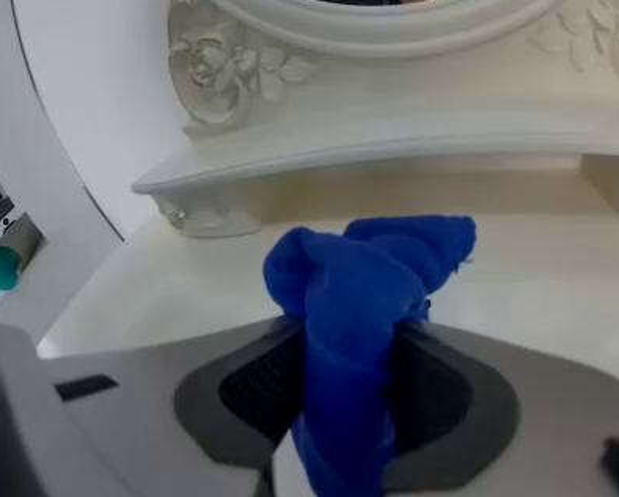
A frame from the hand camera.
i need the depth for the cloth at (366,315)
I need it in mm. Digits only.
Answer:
89
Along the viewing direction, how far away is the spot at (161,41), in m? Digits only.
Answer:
0.273
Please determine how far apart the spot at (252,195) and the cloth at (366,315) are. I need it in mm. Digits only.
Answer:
204
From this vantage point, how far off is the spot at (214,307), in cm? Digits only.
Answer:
21.7
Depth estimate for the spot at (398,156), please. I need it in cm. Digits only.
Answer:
14.0
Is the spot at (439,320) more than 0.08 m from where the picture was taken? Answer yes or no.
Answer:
Yes
